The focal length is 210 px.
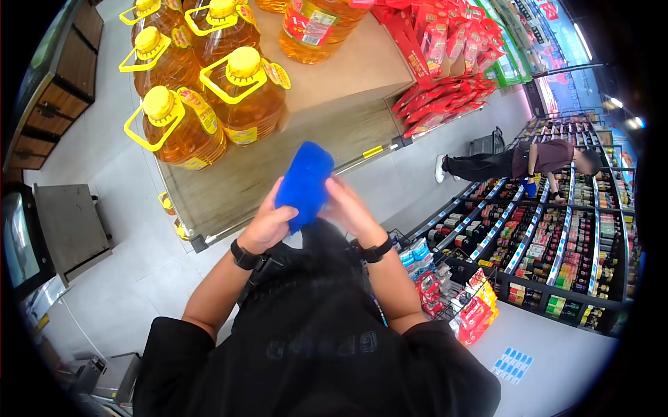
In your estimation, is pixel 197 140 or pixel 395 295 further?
pixel 395 295

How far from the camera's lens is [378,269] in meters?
0.383

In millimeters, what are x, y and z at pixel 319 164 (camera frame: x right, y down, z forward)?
(-14, -54, 352)

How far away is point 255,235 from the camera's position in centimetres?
33.8

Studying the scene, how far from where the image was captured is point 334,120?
65.1 cm

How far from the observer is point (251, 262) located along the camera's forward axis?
359mm

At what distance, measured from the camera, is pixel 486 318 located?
718 mm

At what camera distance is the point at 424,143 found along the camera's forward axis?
189.0 cm

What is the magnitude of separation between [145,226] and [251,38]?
151.8cm

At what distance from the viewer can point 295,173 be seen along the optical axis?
1.105 ft

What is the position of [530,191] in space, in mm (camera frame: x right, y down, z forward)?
(1561, -48, 1078)

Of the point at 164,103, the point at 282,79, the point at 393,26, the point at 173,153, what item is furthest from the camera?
the point at 393,26

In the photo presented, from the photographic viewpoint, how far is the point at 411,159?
1.876 metres

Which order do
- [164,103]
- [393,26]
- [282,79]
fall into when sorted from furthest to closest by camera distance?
[393,26], [282,79], [164,103]

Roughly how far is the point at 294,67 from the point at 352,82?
0.501 feet

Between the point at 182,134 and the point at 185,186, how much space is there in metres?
0.281

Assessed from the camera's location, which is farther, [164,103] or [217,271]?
[217,271]

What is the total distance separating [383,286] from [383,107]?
630 millimetres

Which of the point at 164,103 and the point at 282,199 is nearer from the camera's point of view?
the point at 164,103

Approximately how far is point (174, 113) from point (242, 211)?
1.188ft

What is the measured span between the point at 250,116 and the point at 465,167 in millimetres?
1808

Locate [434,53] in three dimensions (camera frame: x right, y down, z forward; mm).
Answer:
(315, -429, 466)

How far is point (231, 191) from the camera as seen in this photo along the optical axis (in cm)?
55.9
